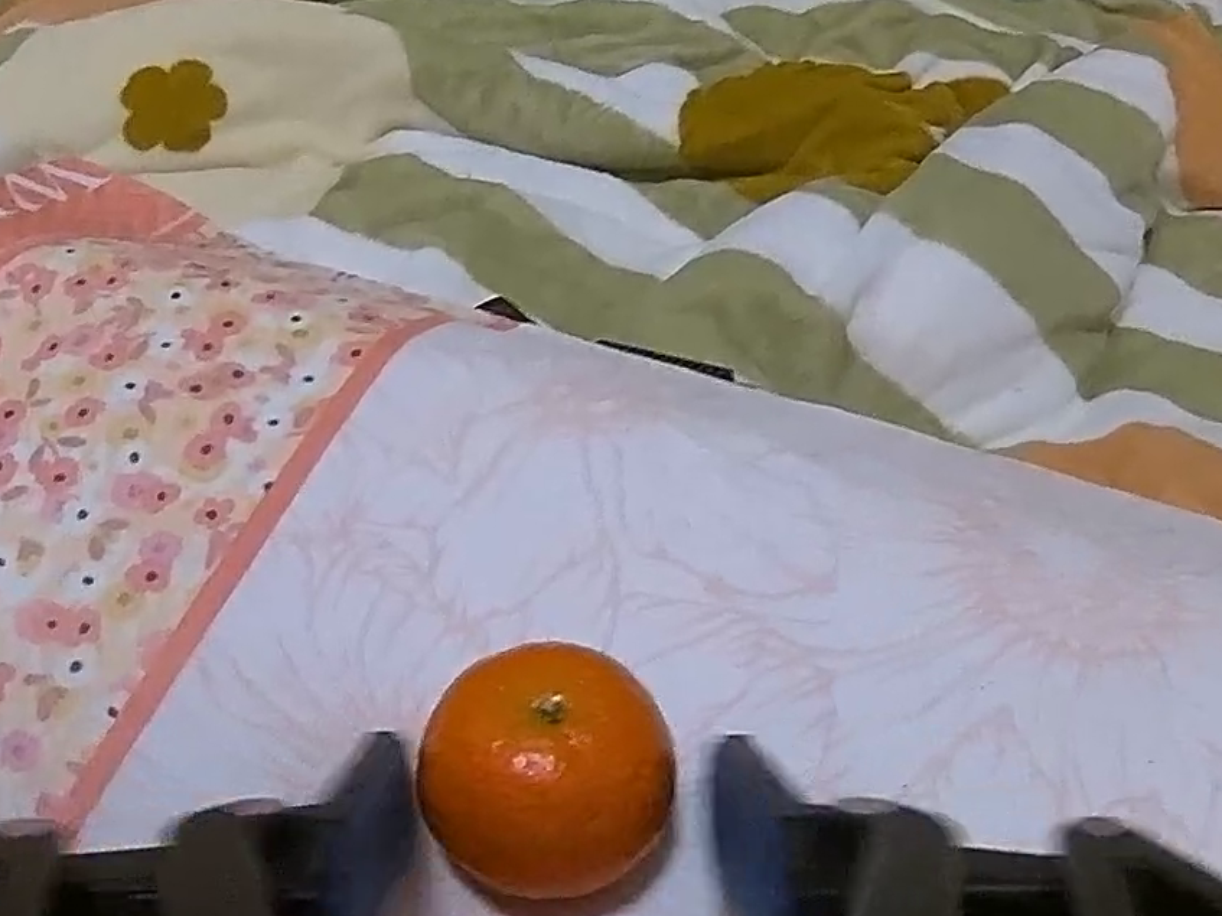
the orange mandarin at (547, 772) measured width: 0.036 metres
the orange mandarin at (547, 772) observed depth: 0.141 metres
